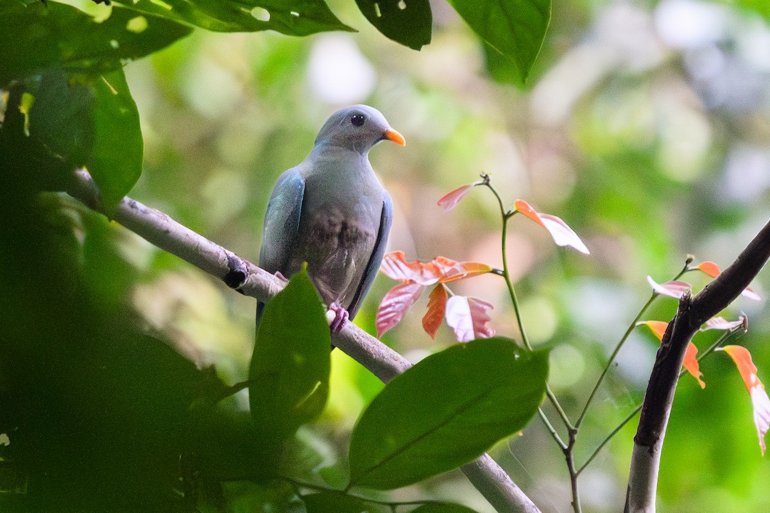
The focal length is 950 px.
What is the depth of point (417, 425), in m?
0.409
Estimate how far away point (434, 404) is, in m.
0.410
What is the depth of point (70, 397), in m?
0.350
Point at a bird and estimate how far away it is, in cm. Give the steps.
Pixel: (333, 212)
Opposite edges: (332, 332), (357, 104)
Size in the image = sqrt((357 - 332)**2 + (332 - 104)**2) = 229 px
Physical size ~ 20.0 cm
Depth = focal length * physical size / size in the image = 950 * 20.0 / 229 = 83.0 cm
